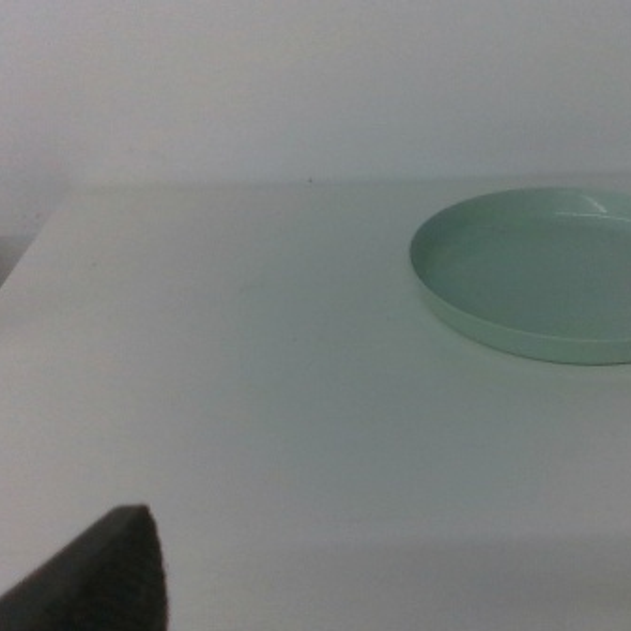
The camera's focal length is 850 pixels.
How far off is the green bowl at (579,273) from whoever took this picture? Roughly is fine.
About 50 cm.
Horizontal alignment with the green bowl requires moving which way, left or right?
I'd say right.
